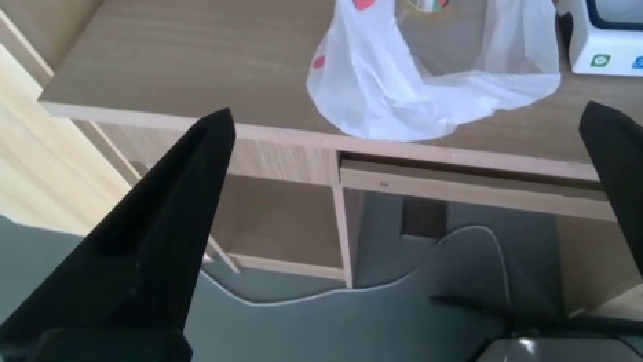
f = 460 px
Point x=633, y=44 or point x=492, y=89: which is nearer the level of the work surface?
Point x=633, y=44

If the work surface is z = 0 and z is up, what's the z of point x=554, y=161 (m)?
0.000 metres

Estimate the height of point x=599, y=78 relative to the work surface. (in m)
0.000 metres

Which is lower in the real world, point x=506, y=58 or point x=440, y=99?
Point x=506, y=58

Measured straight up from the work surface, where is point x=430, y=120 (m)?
0.064 metres

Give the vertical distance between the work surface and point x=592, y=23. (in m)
0.060 metres

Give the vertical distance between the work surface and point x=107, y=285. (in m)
0.314 metres

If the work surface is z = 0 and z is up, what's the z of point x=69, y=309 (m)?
0.316 metres

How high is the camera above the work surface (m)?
0.390 metres

